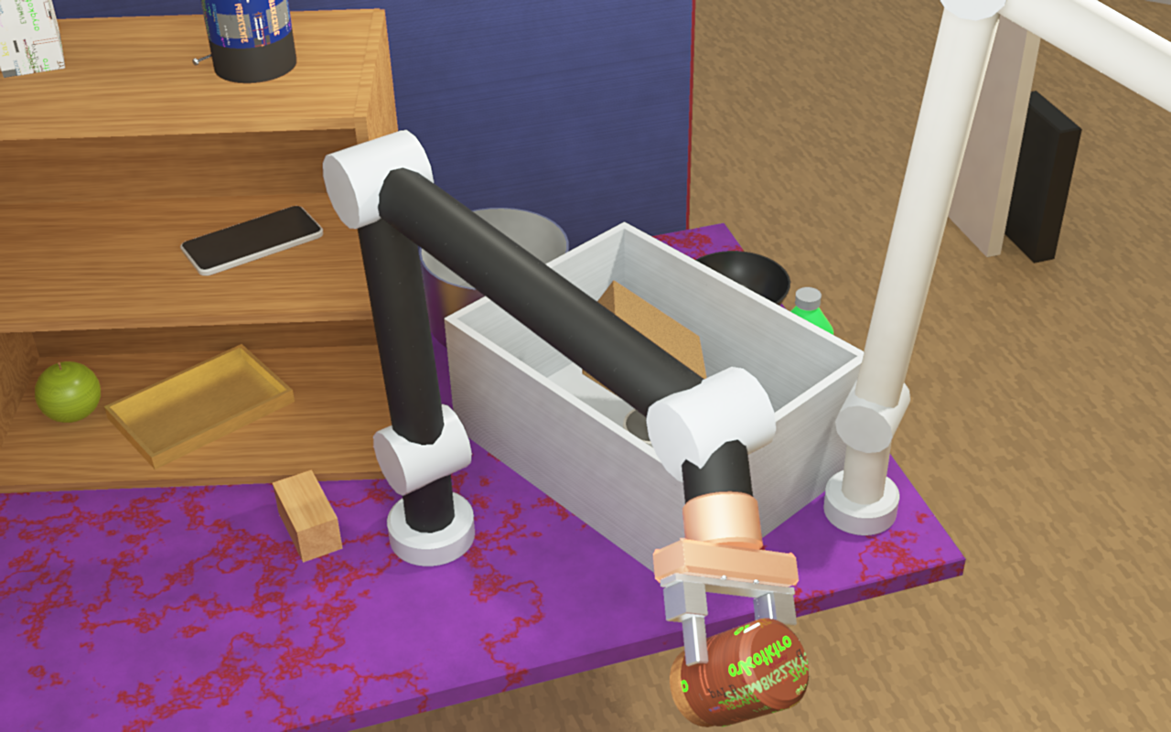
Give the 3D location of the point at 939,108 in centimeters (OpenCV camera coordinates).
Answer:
(32.6, -23.7, 135.0)

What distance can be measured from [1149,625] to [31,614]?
192.3cm

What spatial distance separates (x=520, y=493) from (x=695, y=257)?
55.2cm

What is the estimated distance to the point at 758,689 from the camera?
3.639 ft

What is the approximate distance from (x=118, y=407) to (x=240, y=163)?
350 mm

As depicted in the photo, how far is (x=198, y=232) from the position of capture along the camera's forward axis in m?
1.751

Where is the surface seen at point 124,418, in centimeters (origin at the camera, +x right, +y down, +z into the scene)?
(-58.1, 6.6, 184.9)

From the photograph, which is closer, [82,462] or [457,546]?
[457,546]

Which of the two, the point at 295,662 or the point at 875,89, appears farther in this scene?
the point at 875,89

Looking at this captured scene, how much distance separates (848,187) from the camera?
383.2 cm

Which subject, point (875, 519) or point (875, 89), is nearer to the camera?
point (875, 519)

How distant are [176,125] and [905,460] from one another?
190.2 centimetres

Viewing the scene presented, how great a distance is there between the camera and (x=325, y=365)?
6.339 ft

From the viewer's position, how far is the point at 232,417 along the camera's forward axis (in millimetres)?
1821

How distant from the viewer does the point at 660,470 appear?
1.541m

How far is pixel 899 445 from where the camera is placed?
3.026 metres

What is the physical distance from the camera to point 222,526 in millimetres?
1714
